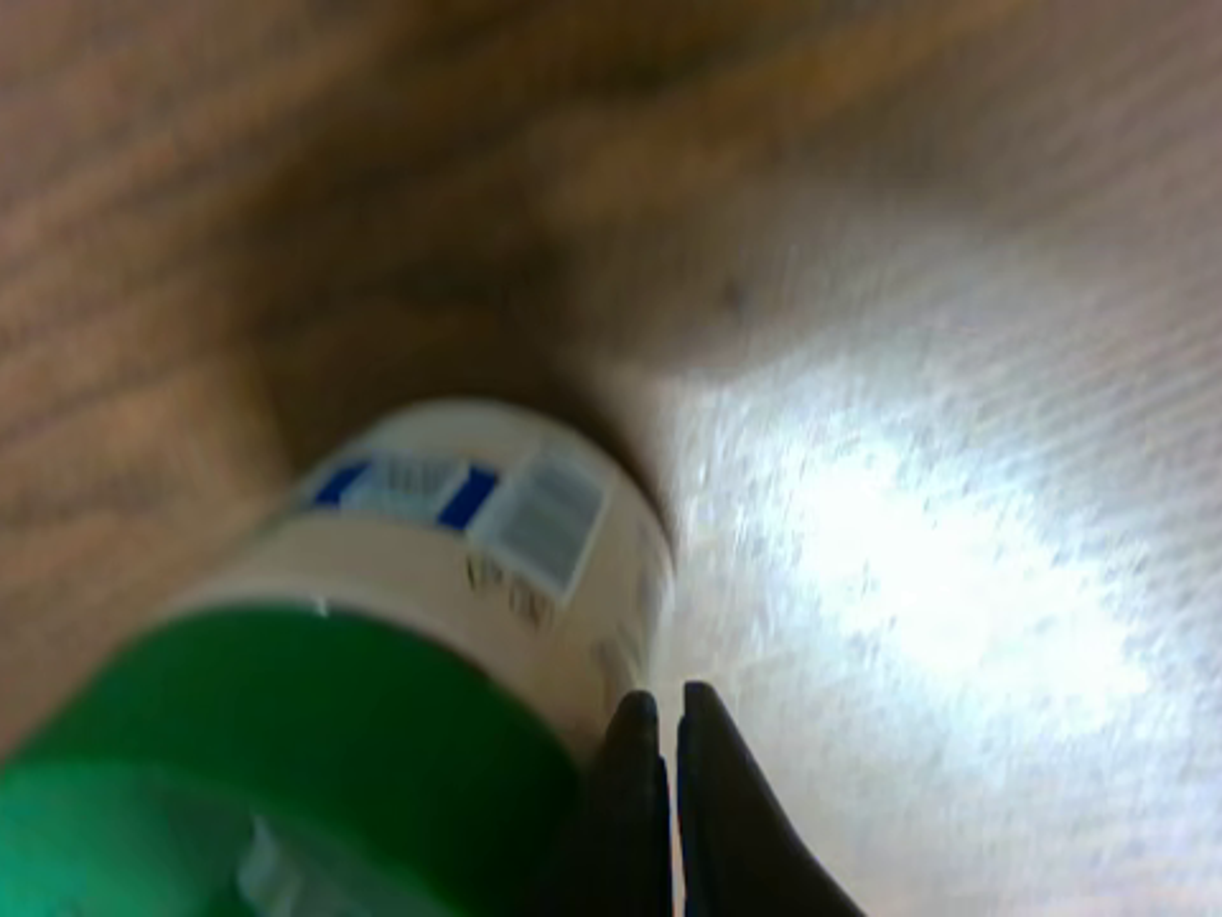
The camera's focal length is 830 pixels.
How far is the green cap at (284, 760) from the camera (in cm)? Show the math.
Real span ~ 5.1 cm
Edges: (6, 760), (568, 760)
Span in the image = 568 - 6 = 562 px
Depth = focal length * real span / span in the image = 830 * 5.1 / 562 = 7.5 cm
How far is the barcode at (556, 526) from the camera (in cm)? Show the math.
Real span ~ 1.4 cm
Edges: (505, 491), (587, 547)
Span in the image = sqrt((587 - 505)**2 + (547 - 491)**2) = 99 px
Depth = focal length * real span / span in the image = 830 * 1.4 / 99 = 11.7 cm
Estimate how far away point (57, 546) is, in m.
0.171
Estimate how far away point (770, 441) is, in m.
0.138
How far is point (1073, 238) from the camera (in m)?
0.118
